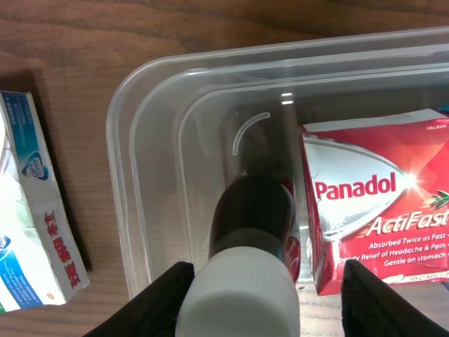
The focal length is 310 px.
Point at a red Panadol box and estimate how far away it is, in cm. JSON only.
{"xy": [382, 159], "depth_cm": 13.5}
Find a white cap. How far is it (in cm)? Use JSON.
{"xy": [240, 302], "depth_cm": 6.9}
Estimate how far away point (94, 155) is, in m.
0.183
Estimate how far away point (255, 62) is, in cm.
16.8
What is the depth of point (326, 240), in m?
0.143
